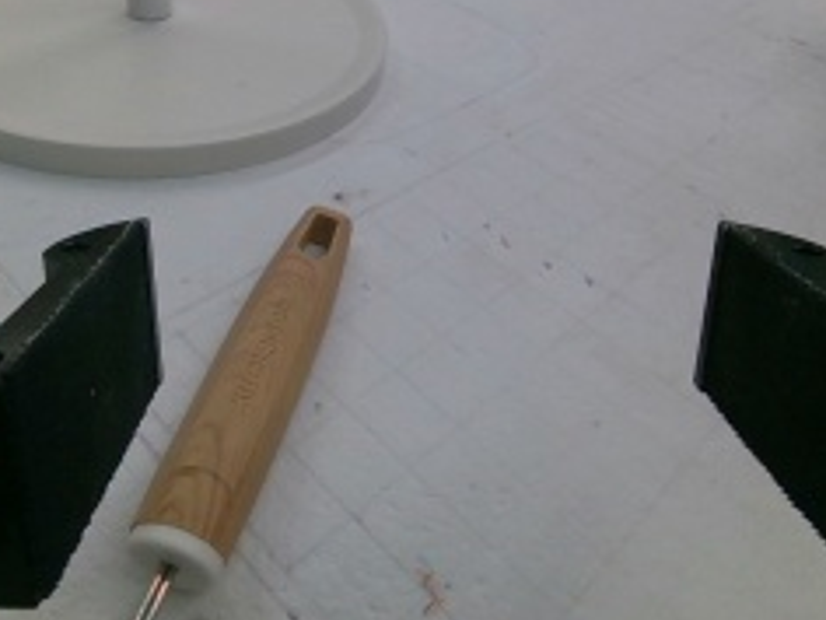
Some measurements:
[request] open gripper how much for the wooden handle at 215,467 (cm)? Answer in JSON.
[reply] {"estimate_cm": 2.1}
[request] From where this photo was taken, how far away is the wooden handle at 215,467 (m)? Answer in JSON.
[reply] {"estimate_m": 0.161}
